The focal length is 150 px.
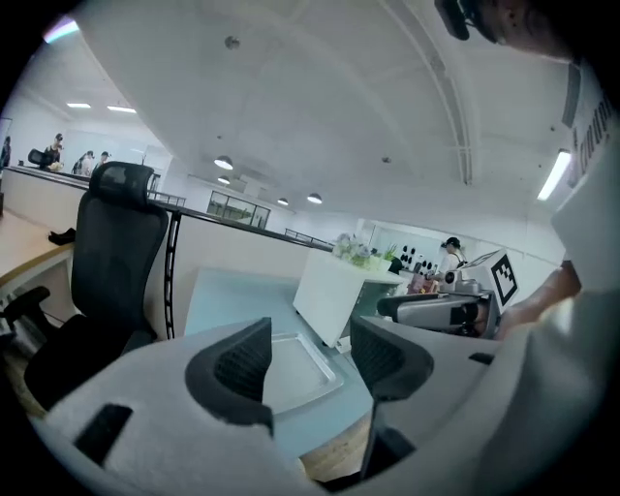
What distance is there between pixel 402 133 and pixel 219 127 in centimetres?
436.5

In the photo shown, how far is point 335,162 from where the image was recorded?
3911 millimetres

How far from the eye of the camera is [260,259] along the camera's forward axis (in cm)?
84.2

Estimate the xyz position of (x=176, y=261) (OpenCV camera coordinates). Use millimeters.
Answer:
(-673, 82, 588)

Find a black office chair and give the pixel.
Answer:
(116, 253)

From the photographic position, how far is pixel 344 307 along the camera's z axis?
0.383 m

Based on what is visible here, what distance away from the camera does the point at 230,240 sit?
723mm

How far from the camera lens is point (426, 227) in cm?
294.6

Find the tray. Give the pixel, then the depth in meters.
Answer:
(296, 364), 0.308 meters

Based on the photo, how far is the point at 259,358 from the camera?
0.068 metres

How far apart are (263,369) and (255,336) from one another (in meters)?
0.027

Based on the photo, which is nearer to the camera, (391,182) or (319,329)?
(319,329)

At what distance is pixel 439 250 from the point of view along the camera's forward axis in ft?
12.962

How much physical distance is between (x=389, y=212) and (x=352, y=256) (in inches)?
156.86

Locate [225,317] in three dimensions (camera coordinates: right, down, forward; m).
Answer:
(-0.264, 0.228, 0.395)

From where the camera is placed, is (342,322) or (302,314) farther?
(302,314)

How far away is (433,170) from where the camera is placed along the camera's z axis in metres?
2.714

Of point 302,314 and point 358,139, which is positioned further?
point 358,139

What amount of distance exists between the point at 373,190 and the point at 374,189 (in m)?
0.042
